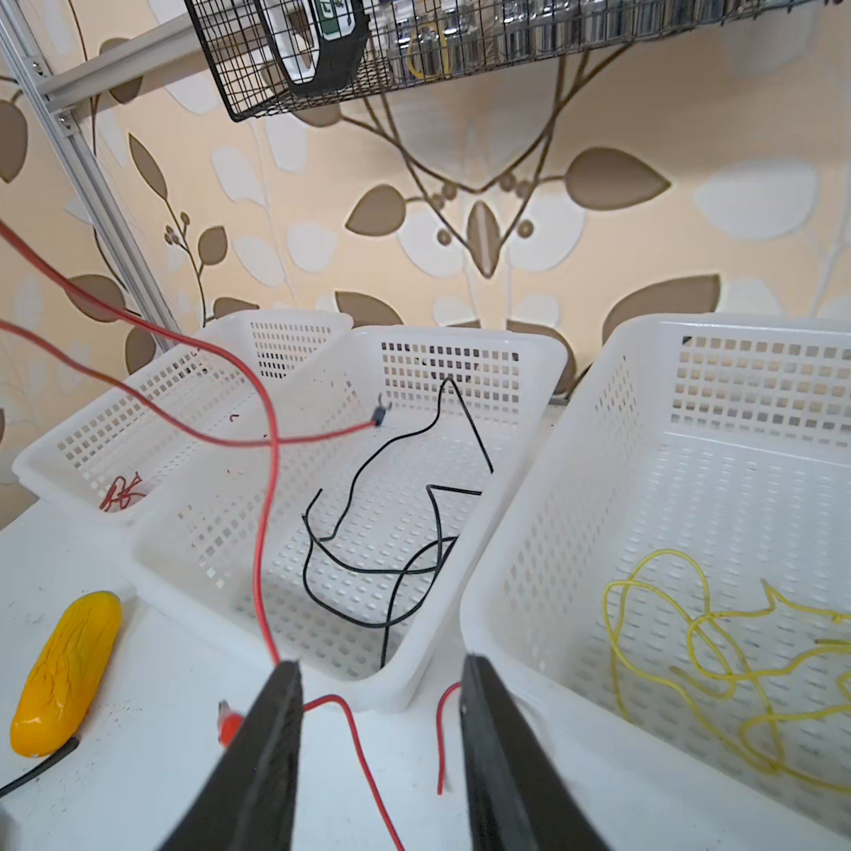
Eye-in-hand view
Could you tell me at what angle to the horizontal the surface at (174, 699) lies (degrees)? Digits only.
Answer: 0
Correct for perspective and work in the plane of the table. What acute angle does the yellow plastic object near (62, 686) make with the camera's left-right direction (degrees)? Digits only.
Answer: 86
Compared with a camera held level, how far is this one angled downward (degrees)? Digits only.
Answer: 36
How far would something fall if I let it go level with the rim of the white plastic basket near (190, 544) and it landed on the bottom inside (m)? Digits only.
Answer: 0.099
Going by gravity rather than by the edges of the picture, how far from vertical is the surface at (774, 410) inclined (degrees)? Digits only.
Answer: 15
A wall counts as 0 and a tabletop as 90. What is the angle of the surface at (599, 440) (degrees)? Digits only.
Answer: 14
